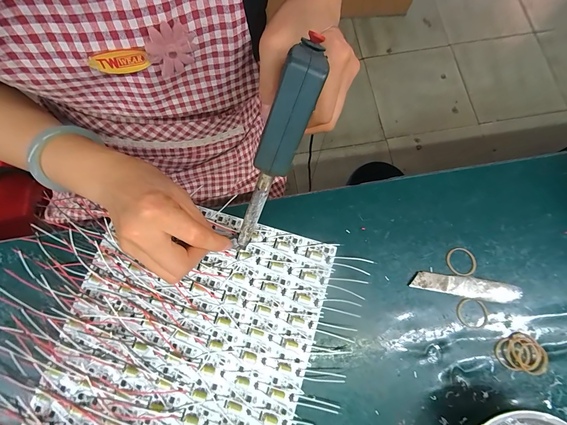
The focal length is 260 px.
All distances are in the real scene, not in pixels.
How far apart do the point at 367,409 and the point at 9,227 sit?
764 millimetres

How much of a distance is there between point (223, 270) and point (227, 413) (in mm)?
130

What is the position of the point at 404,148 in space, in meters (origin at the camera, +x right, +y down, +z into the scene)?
(0.487, -0.259, 1.064)

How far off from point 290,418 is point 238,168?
304mm

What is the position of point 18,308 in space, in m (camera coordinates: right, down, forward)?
(-0.268, 0.097, 0.266)

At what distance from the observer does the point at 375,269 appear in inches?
10.80

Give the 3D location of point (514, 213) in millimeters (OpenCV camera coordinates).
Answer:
(256, 1, 293)

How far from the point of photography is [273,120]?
18.0cm

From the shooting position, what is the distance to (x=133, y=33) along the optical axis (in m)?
0.185

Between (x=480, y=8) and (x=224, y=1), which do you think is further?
(x=480, y=8)

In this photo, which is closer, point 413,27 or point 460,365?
point 460,365

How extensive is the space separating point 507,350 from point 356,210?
199 mm

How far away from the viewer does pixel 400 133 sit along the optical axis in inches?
43.26

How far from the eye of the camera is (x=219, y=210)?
11.51 inches

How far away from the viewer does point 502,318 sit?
26.3 cm

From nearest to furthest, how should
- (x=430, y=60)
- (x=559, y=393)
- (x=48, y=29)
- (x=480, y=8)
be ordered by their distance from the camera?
1. (x=48, y=29)
2. (x=559, y=393)
3. (x=430, y=60)
4. (x=480, y=8)

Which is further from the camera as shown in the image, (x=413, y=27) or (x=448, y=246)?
(x=413, y=27)

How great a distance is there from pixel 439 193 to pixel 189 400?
0.337m

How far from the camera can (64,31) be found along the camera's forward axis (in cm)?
17.7

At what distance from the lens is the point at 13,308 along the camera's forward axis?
0.875ft

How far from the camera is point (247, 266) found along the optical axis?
277mm

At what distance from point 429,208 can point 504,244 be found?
0.275ft

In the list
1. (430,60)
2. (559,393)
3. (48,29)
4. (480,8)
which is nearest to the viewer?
(48,29)
